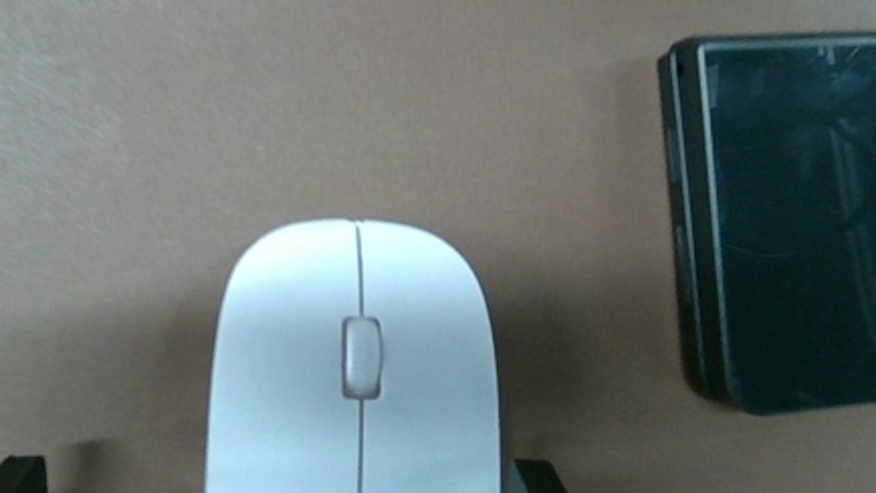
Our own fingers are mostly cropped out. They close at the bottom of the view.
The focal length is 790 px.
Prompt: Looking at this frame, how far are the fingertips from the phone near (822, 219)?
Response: Approx. 12.8 centimetres

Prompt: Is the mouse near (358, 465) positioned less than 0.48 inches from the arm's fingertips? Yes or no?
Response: No

